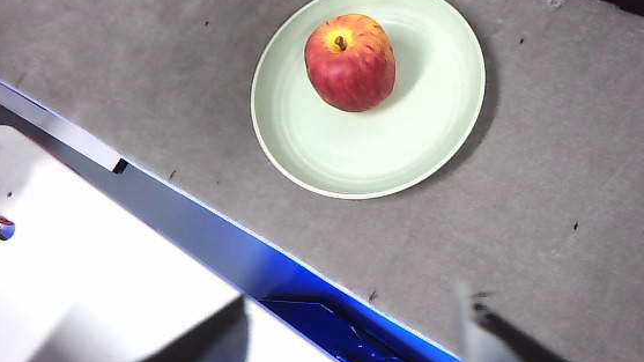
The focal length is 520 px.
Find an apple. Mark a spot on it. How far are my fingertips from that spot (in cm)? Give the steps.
Where the fingertips would meet: pixel (356, 308), depth ~ 13.4 cm
Apple: pixel (352, 61), depth ~ 39.3 cm
Ahead = object depth - fingertip depth = 39.3 - 13.4 = 25.9 cm
Right of the fingertips ~ -0.4 cm
Down from the fingertips ~ -13.6 cm
Distance = sqrt(ahead**2 + right**2 + down**2) = sqrt(25.9**2 + (-0.4)**2 + (-13.6)**2) = 29.3 cm
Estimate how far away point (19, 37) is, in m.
0.57
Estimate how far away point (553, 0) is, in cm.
44.8
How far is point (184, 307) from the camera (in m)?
0.44
